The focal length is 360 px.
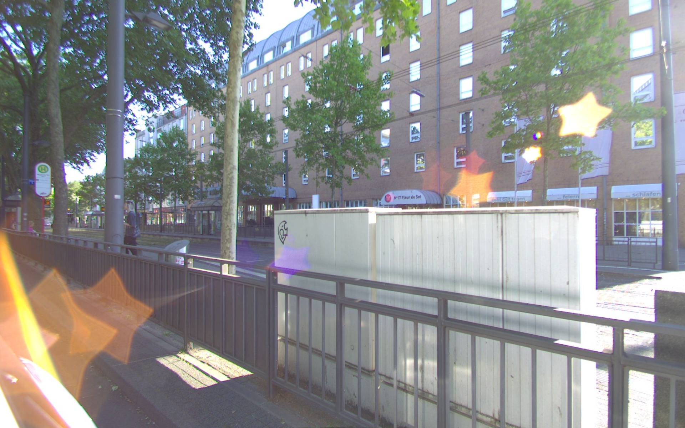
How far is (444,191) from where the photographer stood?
30.6m

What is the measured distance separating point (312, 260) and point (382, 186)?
2192 centimetres

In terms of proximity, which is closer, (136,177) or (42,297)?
(42,297)

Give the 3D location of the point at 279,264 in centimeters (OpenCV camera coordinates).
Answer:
(-214, 186, 1309)

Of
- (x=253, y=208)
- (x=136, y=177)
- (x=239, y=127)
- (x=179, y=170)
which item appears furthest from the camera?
(x=253, y=208)

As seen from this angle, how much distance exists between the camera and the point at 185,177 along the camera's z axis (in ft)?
134

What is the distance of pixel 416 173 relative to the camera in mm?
32511

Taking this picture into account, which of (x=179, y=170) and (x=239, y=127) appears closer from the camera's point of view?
(x=239, y=127)

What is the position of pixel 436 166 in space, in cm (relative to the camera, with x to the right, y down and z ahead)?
(867, -398, 3109)

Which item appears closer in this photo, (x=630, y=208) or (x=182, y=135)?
(x=630, y=208)

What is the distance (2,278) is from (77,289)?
4263mm

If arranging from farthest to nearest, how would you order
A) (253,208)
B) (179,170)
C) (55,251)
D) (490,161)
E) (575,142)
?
(253,208) > (179,170) > (490,161) > (575,142) > (55,251)

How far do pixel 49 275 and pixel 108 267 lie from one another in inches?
187

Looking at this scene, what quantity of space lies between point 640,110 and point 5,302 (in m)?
16.9

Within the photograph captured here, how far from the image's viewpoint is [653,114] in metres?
11.5

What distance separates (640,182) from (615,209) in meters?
2.05

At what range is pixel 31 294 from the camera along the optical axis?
6594 mm

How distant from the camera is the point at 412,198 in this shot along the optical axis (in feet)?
96.7

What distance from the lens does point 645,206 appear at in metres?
21.9

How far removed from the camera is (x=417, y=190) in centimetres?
2951

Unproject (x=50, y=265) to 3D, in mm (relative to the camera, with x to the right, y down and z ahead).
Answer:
(-7071, 1271, 8771)

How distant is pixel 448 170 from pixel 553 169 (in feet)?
25.8

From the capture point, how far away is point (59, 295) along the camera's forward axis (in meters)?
6.48
